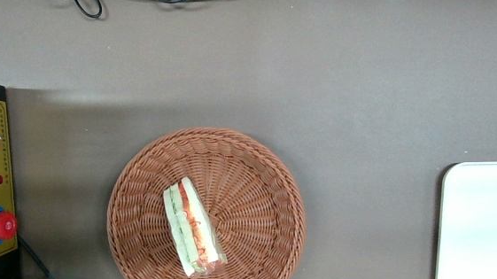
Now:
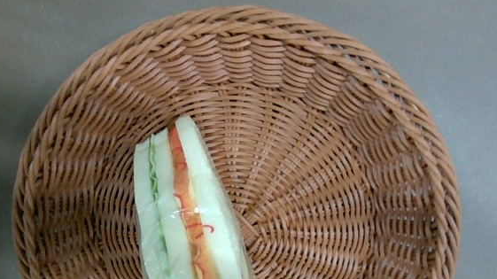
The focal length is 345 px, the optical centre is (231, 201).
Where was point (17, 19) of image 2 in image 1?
[85, 155]
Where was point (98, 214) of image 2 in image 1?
[143, 232]
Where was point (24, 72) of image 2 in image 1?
[93, 177]
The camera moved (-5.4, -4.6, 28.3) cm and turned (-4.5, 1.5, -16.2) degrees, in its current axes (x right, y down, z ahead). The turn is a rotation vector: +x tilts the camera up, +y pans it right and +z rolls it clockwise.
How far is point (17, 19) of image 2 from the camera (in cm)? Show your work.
Same point in image 1: (85, 155)
Lens distortion: small
Without the rotation = (85, 155) rotated by (4.5, -1.5, 16.2) degrees = (95, 85)
Parallax in x = 95 - 17 = 78 px
Pixels from centre = 95 - 231 = -136 px
Depth = (focal length × move right - pixels from centre × move ahead) / parallax = (345 × (-5.4) - (-136) × 28.3) / 78 = (-1863 - (-3848.8)) / 78 = 1985.8 / 78 = 25.5 cm
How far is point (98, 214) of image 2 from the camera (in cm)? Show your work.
Same point in image 1: (143, 232)
Lens distortion: small
Without the rotation = (143, 232) rotated by (4.5, -1.5, 16.2) degrees = (132, 178)
Parallax in y = 178 - 214 = -36 px
Pixels from centre = 178 - 201 = -23 px
Depth = (focal length × move down - pixels from centre × move ahead) / parallax = (345 × (-4.6) - (-23) × 28.3) / (-36) = (-1587 - (-650.9)) / (-36) = -936.1 / (-36) = 26.0 cm
